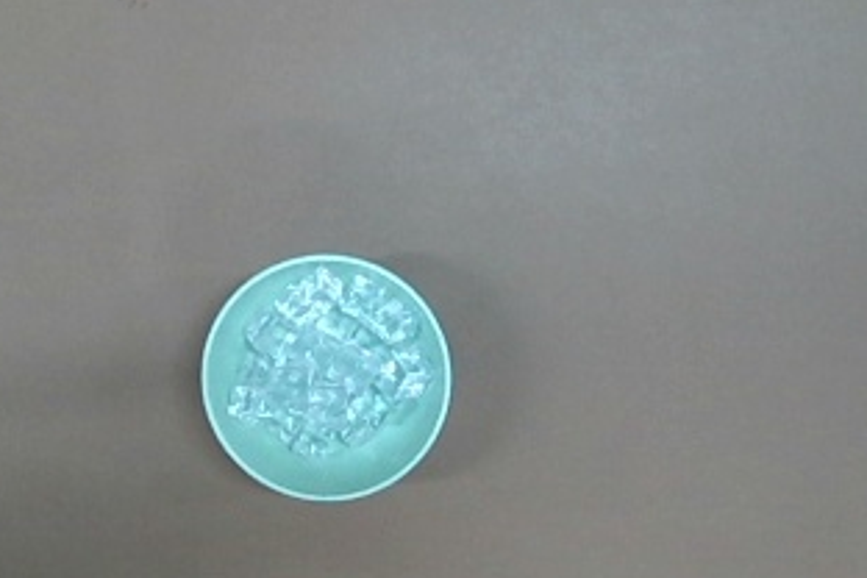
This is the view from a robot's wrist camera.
1. I'm about to grab the green bowl @ <326, 382>. How wide is it, in centimetres? Round it.
roughly 14 cm
2. what depth is the green bowl @ <326, 382> at
Answer in centimetres. Round it.
roughly 60 cm
